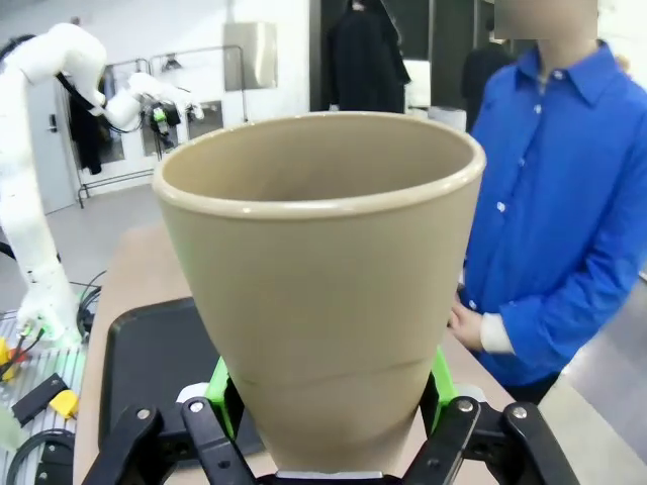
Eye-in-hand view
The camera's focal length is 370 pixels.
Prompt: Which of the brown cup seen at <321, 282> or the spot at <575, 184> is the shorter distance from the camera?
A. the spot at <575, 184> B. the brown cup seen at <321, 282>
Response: B. the brown cup seen at <321, 282>

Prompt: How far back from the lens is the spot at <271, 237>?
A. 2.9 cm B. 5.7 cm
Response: B. 5.7 cm

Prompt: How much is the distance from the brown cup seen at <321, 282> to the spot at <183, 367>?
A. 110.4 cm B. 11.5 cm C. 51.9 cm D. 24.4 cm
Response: C. 51.9 cm

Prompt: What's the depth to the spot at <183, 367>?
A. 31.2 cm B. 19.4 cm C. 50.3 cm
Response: C. 50.3 cm

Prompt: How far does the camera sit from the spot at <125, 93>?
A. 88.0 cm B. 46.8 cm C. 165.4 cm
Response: A. 88.0 cm

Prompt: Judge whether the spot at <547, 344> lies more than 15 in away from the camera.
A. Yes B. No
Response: A. Yes

